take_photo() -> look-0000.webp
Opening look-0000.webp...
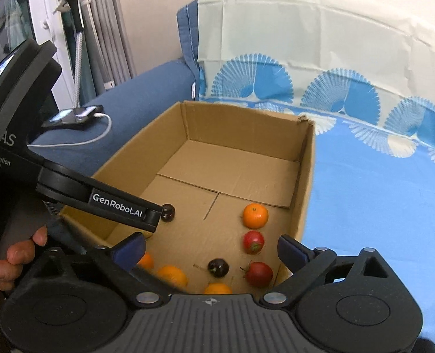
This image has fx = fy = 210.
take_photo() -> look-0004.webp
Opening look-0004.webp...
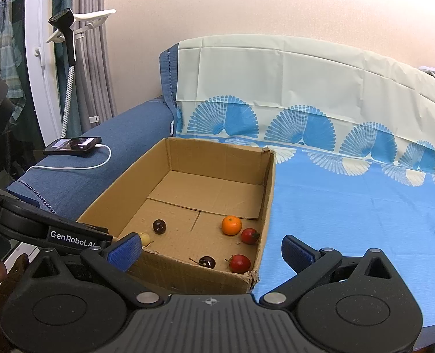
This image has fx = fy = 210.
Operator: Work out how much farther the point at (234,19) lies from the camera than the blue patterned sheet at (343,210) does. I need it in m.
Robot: It's 0.262 m deeper.
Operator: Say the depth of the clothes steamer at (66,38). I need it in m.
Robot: Close to 0.576 m.
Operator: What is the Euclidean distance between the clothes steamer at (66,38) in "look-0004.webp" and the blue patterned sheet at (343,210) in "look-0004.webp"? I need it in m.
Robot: About 1.141 m apart.
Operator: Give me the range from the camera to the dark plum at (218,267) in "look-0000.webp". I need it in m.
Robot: Maybe 0.256 m.
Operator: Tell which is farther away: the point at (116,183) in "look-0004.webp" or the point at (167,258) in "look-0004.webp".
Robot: That would be the point at (116,183) in "look-0004.webp".
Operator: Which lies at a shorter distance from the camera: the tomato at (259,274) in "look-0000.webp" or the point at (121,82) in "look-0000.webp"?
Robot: The tomato at (259,274) in "look-0000.webp" is nearer the lens.
